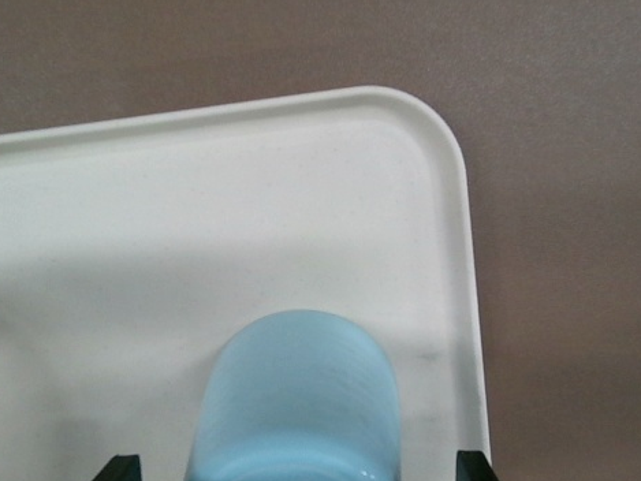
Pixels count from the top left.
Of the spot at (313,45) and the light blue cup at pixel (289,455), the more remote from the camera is the spot at (313,45).
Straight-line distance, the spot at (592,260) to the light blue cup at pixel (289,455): 15cm.
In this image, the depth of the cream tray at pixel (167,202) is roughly 20cm.
